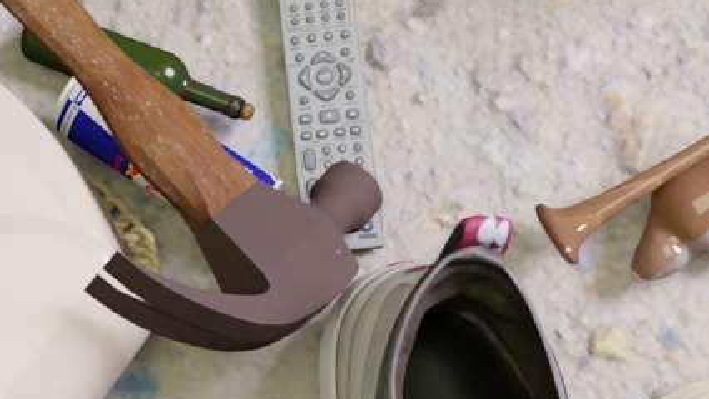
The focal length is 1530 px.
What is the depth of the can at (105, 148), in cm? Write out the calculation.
Opposite edges: (59, 95), (276, 187)
True size ~ 9.6 cm
Apparent size = sqrt((276 - 59)**2 + (187 - 95)**2) = 236 px
Depth = focal length * true size / apparent size = 1530 * 9.6 / 236 = 62.2 cm
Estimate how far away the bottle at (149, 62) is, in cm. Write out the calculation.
Opposite edges: (19, 41), (249, 103)
True size ~ 10.1 cm
Apparent size = sqrt((249 - 19)**2 + (103 - 41)**2) = 238 px
Depth = focal length * true size / apparent size = 1530 * 10.1 / 238 = 64.9 cm
